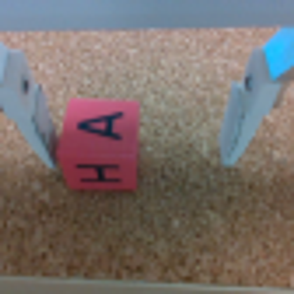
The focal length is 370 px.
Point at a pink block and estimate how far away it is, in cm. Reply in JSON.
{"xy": [96, 148], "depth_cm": 15.1}
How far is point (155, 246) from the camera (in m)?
0.169
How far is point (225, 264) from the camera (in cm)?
16.5
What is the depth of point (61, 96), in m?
0.217
